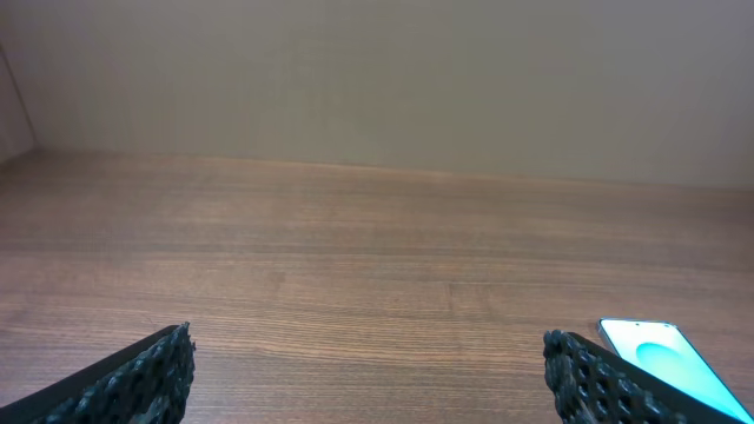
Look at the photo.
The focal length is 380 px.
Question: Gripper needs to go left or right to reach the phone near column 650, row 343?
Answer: Right, as far as I can tell.

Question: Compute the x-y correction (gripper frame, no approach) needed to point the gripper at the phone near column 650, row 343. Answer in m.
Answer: The gripper should go 0.23 metres right and 0.17 metres down.

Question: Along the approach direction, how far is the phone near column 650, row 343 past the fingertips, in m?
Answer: Something like 0.17 metres.

